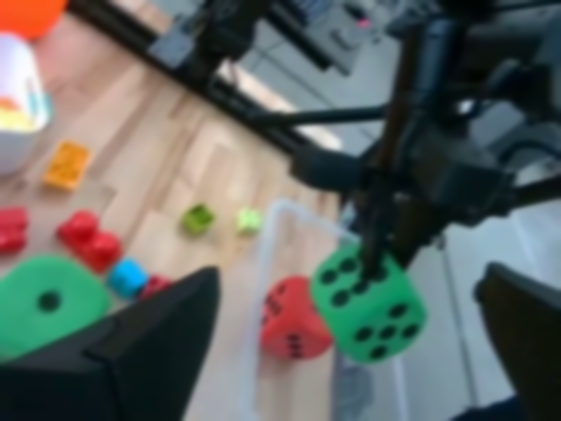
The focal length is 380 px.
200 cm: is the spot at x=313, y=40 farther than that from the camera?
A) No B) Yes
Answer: A
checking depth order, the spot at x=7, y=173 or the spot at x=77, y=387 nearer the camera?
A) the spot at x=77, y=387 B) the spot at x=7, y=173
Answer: A
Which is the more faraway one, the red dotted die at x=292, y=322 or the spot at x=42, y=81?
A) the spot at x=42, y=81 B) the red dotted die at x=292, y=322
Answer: A
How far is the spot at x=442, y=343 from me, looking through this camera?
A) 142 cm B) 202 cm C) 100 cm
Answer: B
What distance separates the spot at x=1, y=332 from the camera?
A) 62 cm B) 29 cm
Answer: B
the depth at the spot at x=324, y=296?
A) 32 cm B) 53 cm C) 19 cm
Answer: A
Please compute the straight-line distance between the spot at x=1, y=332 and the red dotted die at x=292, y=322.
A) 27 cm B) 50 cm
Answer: A
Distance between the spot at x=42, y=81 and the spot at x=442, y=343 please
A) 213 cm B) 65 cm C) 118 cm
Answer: A
